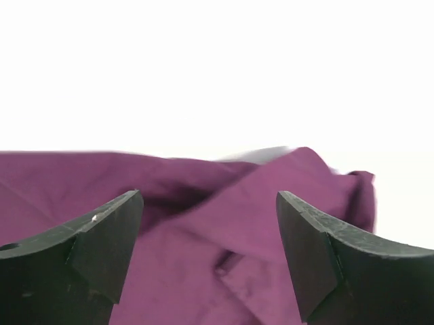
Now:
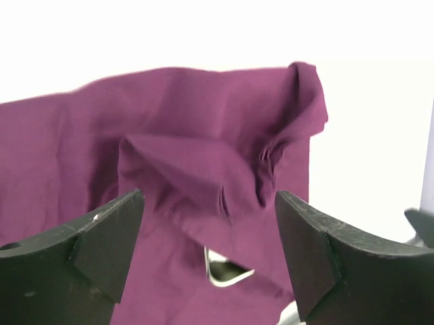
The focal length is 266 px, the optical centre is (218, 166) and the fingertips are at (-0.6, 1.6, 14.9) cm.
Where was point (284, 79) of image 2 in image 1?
[344, 183]
